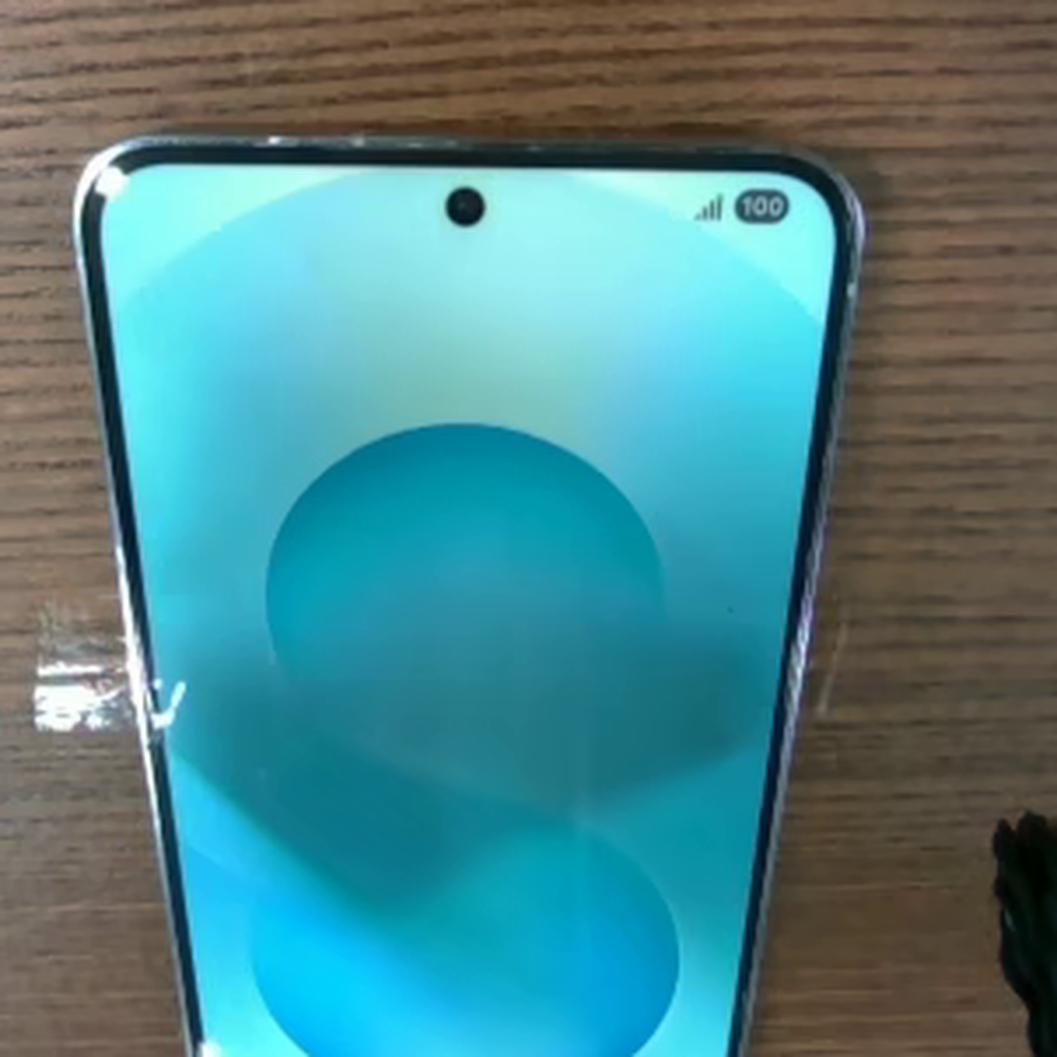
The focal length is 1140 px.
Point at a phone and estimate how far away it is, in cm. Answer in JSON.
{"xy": [474, 351], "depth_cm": 10.8}
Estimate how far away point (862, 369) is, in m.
0.12
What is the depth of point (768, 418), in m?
0.11
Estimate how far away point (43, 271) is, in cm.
11.3
